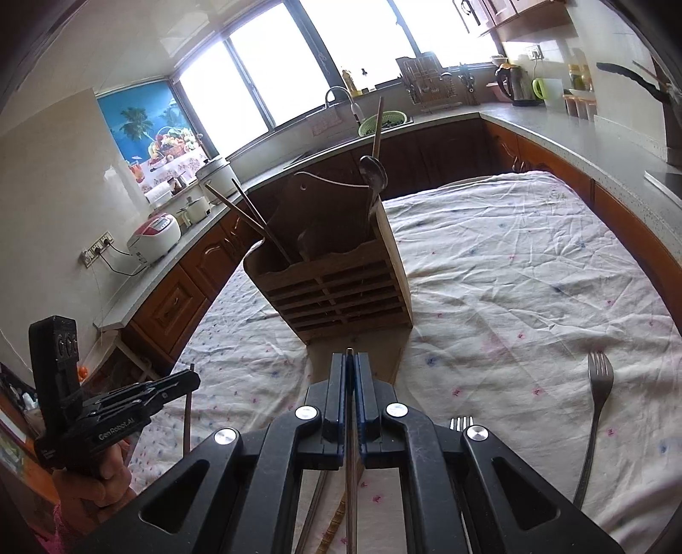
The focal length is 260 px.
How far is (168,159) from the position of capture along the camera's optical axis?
1.592m

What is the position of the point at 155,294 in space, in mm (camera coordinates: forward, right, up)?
(900, -808, -9)

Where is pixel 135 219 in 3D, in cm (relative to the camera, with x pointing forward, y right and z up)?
(123.6, -136.2, 47.3)

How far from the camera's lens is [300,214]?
0.910ft

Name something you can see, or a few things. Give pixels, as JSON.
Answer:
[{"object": "fork", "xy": [597, 409]}, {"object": "thin metal utensil", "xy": [351, 477]}]

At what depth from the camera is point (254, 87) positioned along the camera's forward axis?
160.6 centimetres

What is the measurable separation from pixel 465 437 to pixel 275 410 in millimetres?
257

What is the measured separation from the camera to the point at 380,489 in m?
0.169

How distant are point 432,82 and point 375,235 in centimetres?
160.7

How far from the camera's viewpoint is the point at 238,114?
1.799 m

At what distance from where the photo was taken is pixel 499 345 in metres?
0.221

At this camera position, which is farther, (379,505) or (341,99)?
(341,99)

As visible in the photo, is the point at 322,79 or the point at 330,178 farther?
the point at 322,79

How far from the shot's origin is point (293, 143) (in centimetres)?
178.2

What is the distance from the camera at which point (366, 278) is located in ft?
0.827

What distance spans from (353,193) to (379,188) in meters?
0.036

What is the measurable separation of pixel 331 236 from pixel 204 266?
115.0 centimetres

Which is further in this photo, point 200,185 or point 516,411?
point 200,185
